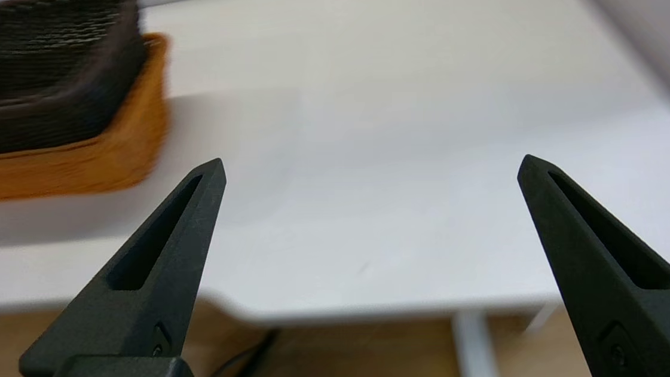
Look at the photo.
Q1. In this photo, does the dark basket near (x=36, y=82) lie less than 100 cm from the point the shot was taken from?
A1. Yes

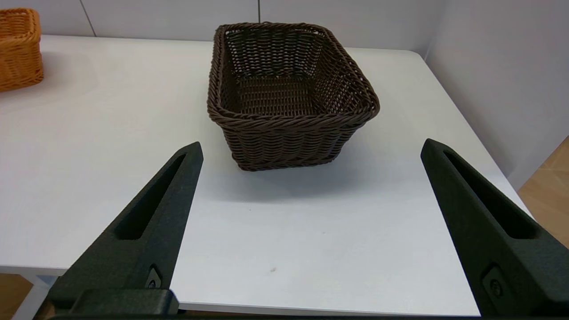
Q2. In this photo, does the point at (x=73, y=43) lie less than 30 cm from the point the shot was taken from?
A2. No

